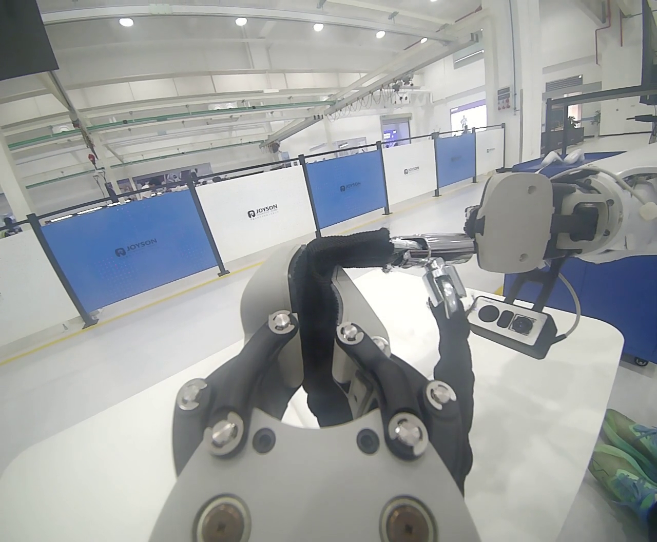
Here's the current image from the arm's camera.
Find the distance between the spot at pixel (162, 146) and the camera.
593.1 cm
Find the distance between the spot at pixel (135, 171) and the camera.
579.7 cm
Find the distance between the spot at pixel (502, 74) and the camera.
450.0 cm
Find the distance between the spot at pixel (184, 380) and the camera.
51.7 cm
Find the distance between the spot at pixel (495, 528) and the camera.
21.2 cm
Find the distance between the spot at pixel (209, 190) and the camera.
283.3 cm
